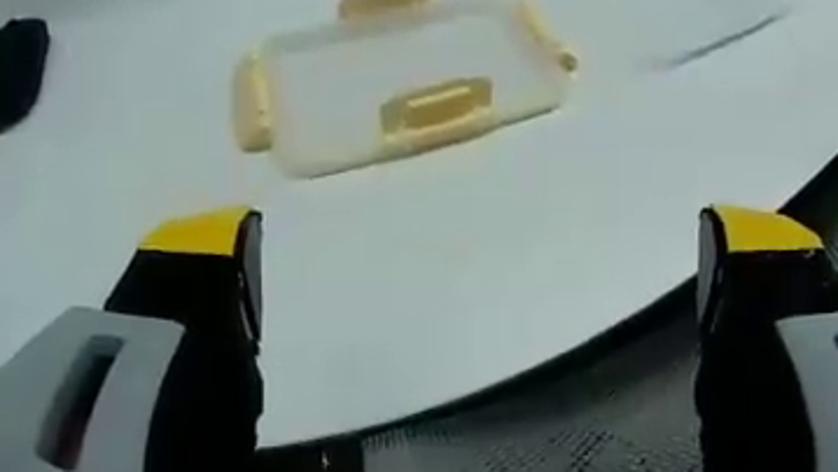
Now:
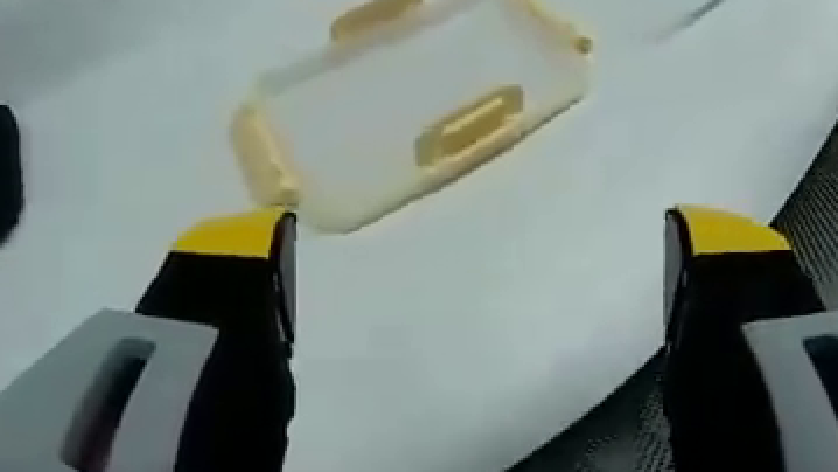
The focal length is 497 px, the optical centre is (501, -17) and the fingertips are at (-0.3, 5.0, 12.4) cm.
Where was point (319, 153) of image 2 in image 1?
[302, 106]
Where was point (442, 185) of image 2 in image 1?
[406, 156]
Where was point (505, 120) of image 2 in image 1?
[473, 109]
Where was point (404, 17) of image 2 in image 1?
[411, 9]
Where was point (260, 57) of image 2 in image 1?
[272, 21]
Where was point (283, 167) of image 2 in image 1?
[267, 110]
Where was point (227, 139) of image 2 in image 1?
[227, 81]
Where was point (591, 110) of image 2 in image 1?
[566, 120]
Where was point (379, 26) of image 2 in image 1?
[385, 13]
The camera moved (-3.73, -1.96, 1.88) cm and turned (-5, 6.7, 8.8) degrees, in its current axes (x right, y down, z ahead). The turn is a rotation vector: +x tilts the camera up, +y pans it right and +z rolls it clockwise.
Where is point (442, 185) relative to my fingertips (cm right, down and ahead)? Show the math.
Match in image 1: (406, 156)
Lens distortion: small
Corrected for the turn = (406, 156) rotated by (5, -6.7, -8.8) degrees = (372, 129)
Parallax in x = 372 - 442 = -70 px
Pixels from centre = 372 - 501 = -129 px
Depth = (focal length · move right - pixels from centre · move ahead) / parallax = (497 · (-3.73) - (-129) · 1.88) / (-70) = (-1853.81 - (-242.52)) / (-70) = -1611.29 / (-70) = 23.0 cm
Right of the camera ≈ -2.9 cm
Down from the camera ≈ 10.0 cm
Offset = (right, down, depth) - fingertips = (-2.9, 10.0, 23.0) - (-0.3, 5.0, 12.4) = (-2.6, 5.0, 10.6) cm
Between the fingers? no
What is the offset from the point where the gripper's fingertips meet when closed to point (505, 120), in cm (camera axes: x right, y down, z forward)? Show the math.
Match in image 1: (473, 109)
Lens distortion: small
Corrected for the turn = (473, 109) rotated by (5, -6.7, -8.8) degrees = (432, 72)
Parallax in x = 432 - 505 = -73 px
Pixels from centre = 432 - 501 = -69 px
Depth = (focal length · move right - pixels from centre · move ahead) / parallax = (497 · (-3.73) - (-69) · 1.88) / (-73) = (-1853.81 - (-129.72)) / (-73) = -1724.09 / (-73) = 23.6 cm
Right of the camera ≈ 0.2 cm
Down from the camera ≈ 6.7 cm
Offset = (right, down, depth) - fingertips = (0.2, 6.7, 23.6) - (-0.3, 5.0, 12.4) = (0.5, 1.7, 11.2) cm
Between the fingers? no
